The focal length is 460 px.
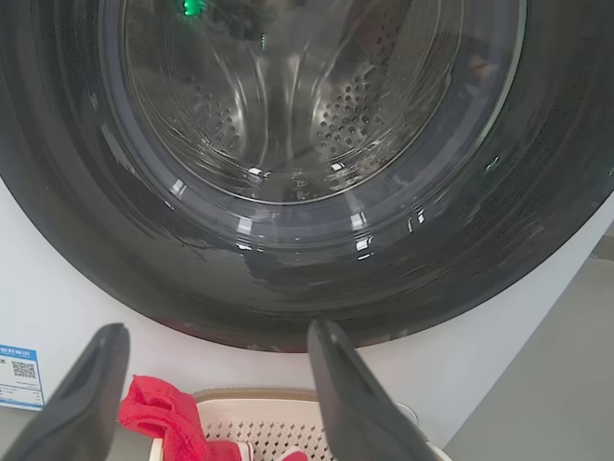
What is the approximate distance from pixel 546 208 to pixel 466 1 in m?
0.174

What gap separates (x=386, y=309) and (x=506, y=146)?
0.553 ft

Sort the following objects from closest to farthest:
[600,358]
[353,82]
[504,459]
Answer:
[353,82] → [504,459] → [600,358]

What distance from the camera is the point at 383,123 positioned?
431mm

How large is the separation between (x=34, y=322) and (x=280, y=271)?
0.874ft

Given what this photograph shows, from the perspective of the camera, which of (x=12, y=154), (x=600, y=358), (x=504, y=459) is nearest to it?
(x=12, y=154)

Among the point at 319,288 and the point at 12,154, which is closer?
the point at 12,154

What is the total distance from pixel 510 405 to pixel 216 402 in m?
0.606

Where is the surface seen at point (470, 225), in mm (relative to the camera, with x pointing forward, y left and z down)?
(439, -143, -3)

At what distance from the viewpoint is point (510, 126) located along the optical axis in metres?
0.410

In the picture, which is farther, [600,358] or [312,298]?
[600,358]

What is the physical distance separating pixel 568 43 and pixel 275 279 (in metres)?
0.287

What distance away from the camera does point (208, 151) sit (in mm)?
418

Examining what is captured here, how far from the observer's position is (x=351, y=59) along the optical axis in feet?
1.335

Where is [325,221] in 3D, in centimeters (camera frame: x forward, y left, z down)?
(45.8, -1.7, -0.8)

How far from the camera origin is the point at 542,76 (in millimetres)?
388

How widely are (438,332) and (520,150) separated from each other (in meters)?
0.185

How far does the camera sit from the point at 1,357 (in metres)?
0.440

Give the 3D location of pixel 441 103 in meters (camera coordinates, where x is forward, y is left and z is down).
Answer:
(0.418, -0.109, -0.104)

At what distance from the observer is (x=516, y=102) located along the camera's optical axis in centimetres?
40.2

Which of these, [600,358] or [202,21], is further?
[600,358]

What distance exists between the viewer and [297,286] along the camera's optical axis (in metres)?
0.442

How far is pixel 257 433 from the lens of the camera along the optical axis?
20.10 inches
